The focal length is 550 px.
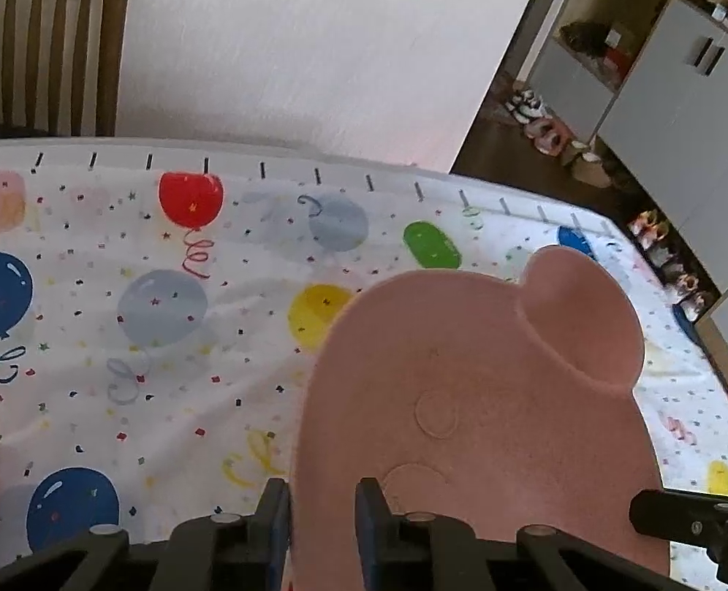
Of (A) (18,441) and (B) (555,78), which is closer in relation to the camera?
(A) (18,441)

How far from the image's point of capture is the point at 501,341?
0.220 m

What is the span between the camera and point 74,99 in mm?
799

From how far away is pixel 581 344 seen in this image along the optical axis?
0.734ft

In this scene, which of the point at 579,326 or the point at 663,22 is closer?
the point at 579,326

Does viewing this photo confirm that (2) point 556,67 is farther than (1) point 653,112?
Yes

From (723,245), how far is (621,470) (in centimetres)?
200.2

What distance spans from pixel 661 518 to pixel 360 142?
1.092 metres

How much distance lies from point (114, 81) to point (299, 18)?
36.5cm

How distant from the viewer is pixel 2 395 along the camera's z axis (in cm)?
20.1

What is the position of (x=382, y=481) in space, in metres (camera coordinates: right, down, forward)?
(0.007, 0.064, 0.181)

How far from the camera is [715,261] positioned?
178.3 centimetres

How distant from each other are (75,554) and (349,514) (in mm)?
102

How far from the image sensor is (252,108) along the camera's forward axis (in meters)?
1.047

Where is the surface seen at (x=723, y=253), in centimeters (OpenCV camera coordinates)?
(136.0, -19.7, 174.1)

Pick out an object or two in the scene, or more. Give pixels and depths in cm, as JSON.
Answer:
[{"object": "wooden chair", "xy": [18, 43], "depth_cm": 75.3}]

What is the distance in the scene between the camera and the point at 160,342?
0.248m

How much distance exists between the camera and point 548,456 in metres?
0.209
